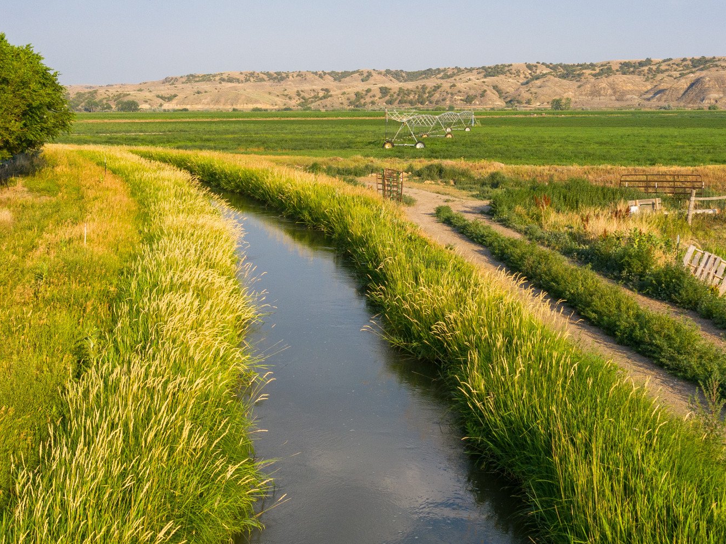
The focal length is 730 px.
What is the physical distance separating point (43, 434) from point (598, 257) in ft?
47.9

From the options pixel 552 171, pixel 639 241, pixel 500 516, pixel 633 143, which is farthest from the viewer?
pixel 633 143

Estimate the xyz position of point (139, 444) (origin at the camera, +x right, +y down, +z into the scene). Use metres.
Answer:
(-2.02, 1.57, 6.90)

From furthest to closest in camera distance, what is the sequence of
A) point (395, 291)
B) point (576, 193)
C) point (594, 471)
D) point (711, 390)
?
1. point (576, 193)
2. point (395, 291)
3. point (711, 390)
4. point (594, 471)

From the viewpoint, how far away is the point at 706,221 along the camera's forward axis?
2493cm

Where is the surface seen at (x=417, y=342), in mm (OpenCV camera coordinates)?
(967, 1212, 12553)

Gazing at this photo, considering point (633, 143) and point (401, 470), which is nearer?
point (401, 470)

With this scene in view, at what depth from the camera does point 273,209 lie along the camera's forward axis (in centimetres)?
3167

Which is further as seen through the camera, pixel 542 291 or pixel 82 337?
pixel 542 291

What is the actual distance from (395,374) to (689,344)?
4677 mm

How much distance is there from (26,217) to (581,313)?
19.6 meters

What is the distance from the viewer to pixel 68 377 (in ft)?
29.2

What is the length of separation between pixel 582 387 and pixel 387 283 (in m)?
7.37

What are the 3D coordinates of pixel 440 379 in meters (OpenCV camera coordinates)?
(1.27, 1.72, 11.72)

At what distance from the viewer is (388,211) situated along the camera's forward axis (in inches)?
923

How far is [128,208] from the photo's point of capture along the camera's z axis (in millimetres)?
25617

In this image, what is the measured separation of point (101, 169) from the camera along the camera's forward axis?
135 feet

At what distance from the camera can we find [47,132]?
3713cm

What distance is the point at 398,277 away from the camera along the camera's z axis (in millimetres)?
14350

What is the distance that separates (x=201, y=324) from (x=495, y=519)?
5192 mm

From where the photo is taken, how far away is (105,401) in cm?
759

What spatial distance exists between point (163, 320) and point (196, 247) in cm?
514

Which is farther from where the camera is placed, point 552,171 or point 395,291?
point 552,171
